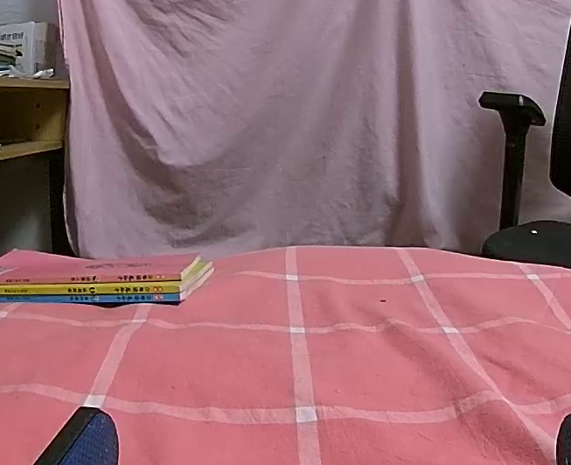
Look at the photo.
Report the point-to-point distance between the pink checked cloth at <330, 412> and pixel <483, 320>. A rough figure will do.

160 millimetres

How far does the pink checked cloth at <330, 412> lie from the point of view of this shot? A rough figure will do.

252 millimetres

What's the camera's distance to pixel <168, 224>? A rough figure will do.

1229 millimetres

Who is nearer to the camera, pixel <483, 320> or pixel <485, 423>?

pixel <485, 423>

Pixel <372, 19> is how far from the camera? A rough figure will do.

1127 millimetres

In this image, is pixel <469, 88> over 800 millimetres away from the camera?

yes

Calculate the distance from pixel <168, 224> to pixel <235, 161>. A rough figure will do.

214 millimetres

